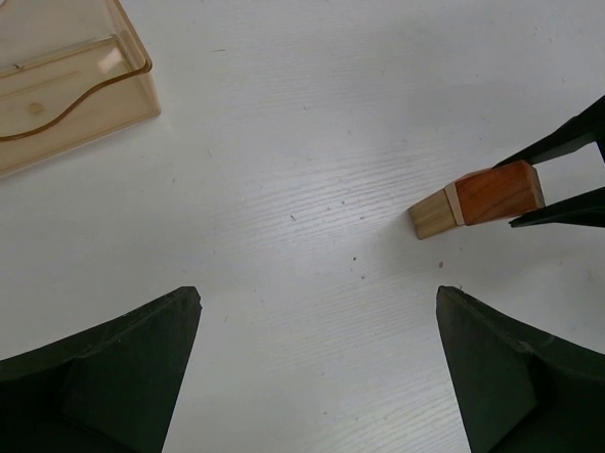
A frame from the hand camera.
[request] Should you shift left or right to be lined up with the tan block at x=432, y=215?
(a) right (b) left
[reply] a
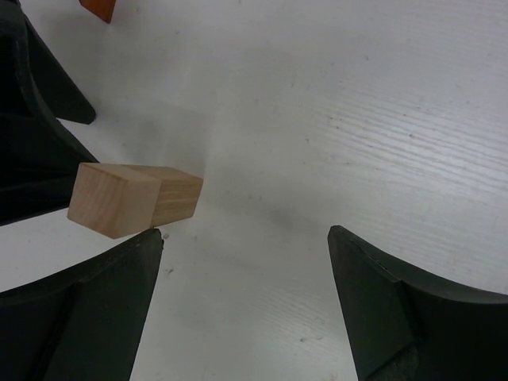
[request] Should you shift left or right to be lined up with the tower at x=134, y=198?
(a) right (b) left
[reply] b
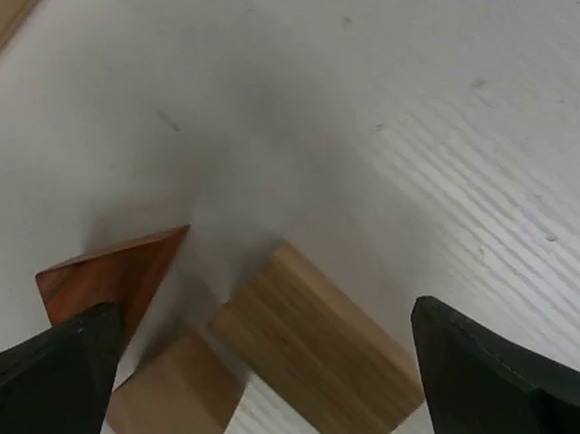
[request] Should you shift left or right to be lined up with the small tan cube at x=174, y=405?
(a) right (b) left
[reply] b
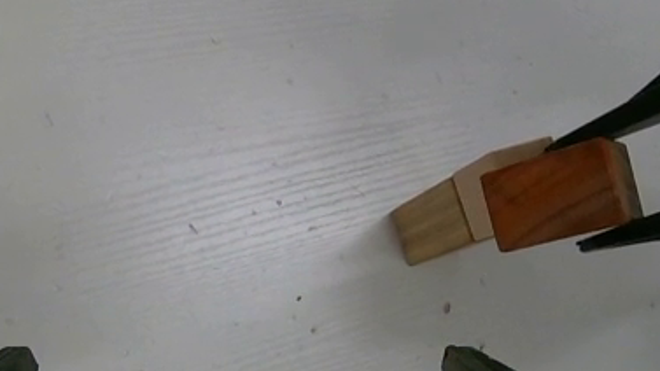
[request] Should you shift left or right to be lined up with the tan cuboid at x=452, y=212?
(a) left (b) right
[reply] b
